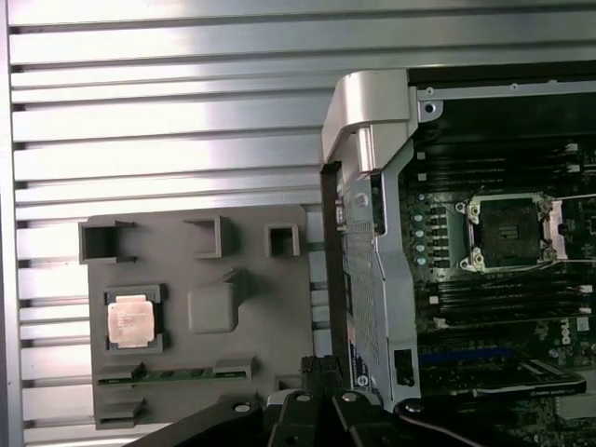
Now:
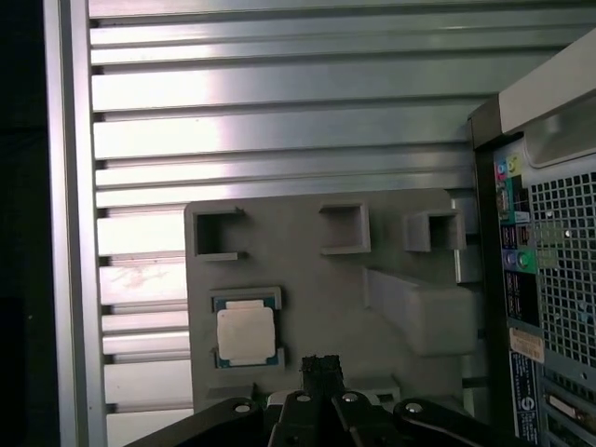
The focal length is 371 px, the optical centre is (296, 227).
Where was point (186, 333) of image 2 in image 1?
[88, 322]
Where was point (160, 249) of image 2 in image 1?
[71, 253]
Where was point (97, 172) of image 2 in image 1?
[16, 191]
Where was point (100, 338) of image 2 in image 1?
[18, 327]
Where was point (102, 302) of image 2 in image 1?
[21, 297]
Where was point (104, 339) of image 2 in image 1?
[22, 327]
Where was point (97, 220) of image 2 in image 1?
[17, 230]
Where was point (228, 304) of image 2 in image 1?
[118, 298]
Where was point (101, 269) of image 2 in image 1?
[19, 270]
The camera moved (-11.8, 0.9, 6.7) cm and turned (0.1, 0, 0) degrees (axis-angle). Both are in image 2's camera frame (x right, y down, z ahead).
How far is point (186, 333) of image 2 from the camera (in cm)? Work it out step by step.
Match in image 1: (88, 322)
Lens distortion: small
With the camera's turn undone = (88, 322) rotated by (-0.1, 0, 0) degrees = (88, 323)
Disparity in x = 88 - 186 = -98 px
Pixels from centre = 88 - 296 = -208 px
Depth = (focal length * move right - pixels from centre * move ahead) / disparity = (371 * (-11.8) - (-208) * 6.7) / (-98) = (-4377.8 - (-1393.6)) / (-98) = -2984.2 / (-98) = 30.5 cm
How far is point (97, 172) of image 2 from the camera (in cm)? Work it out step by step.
Match in image 1: (16, 191)
Lens distortion: small
With the camera's turn undone = (16, 191) rotated by (-0.1, 0, 0) degrees = (16, 192)
Disparity in x = 16 - 97 = -81 px
Pixels from centre = 16 - 296 = -280 px
Depth = (focal length * move right - pixels from centre * move ahead) / disparity = (371 * (-11.8) - (-280) * 6.7) / (-81) = (-4377.8 - (-1876)) / (-81) = -2501.8 / (-81) = 30.9 cm
